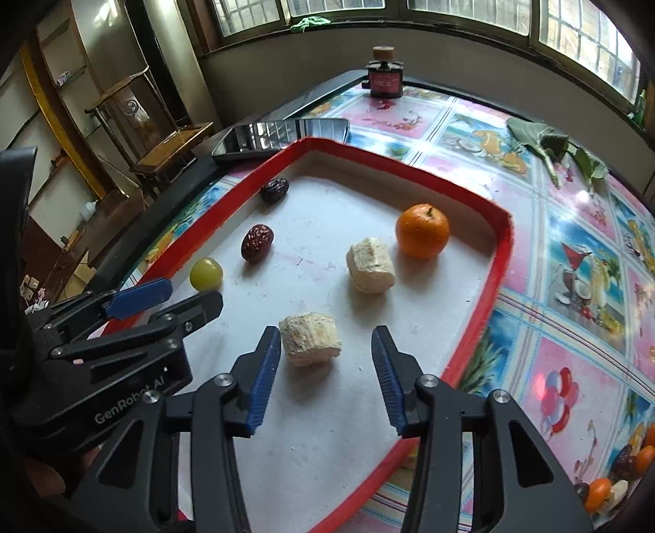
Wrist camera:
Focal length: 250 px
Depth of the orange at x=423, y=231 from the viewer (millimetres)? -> 145
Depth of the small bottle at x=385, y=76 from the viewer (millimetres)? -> 301
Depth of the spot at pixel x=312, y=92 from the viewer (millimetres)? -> 374
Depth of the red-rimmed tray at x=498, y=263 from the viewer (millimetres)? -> 139
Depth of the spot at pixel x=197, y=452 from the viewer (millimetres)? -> 45
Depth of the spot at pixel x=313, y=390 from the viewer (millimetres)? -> 132
